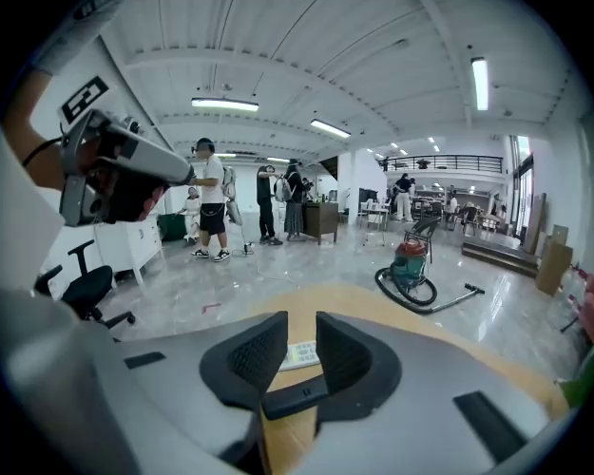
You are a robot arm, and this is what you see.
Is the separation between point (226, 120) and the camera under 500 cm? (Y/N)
Y.
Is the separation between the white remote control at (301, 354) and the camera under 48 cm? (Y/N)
Y.
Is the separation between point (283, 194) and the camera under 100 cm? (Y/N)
N.
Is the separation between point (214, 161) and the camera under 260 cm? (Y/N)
Y.
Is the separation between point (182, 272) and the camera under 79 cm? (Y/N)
N.
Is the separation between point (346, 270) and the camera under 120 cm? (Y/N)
N.
